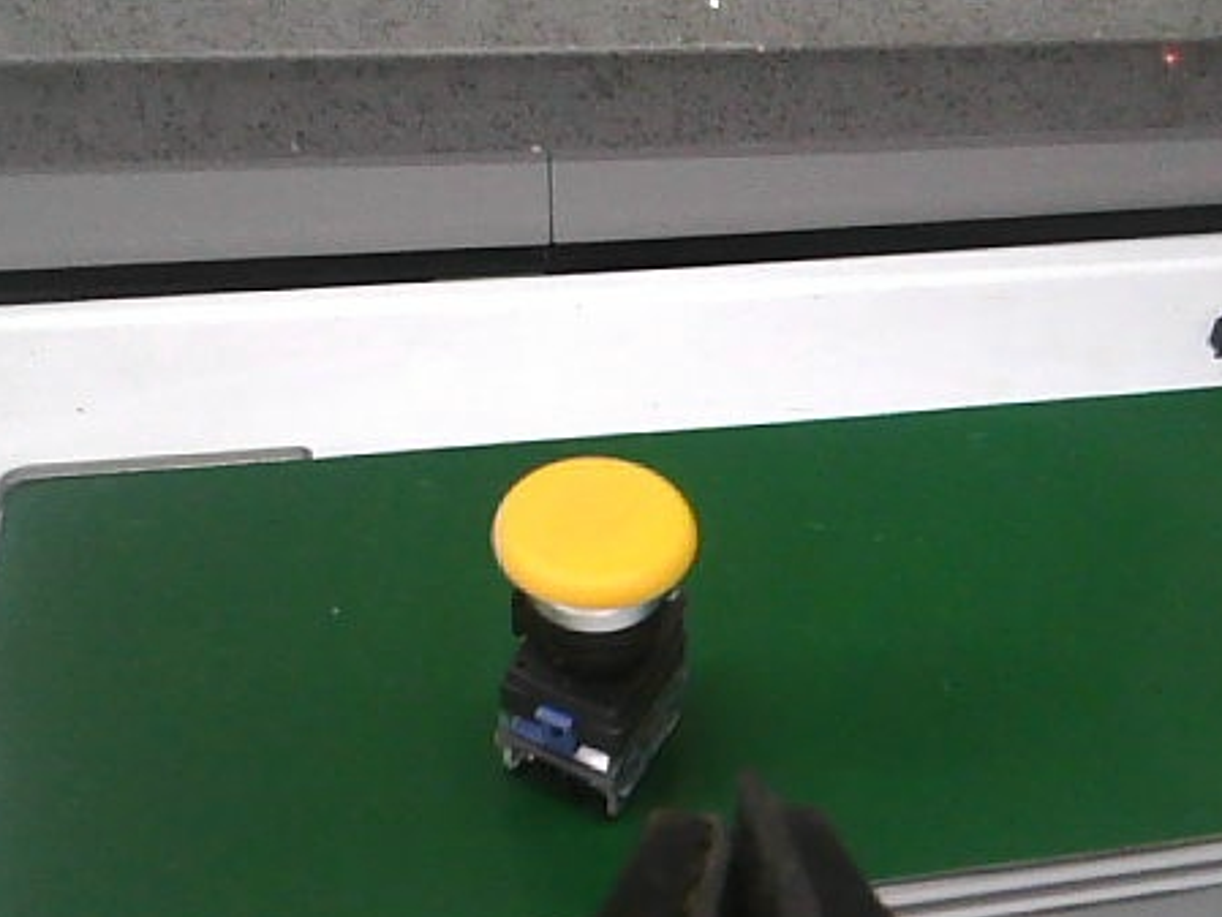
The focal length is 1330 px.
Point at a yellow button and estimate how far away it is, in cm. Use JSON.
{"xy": [591, 534], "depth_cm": 24.5}
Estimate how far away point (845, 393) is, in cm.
50.0
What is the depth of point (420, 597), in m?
0.332
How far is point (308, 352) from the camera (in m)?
0.491
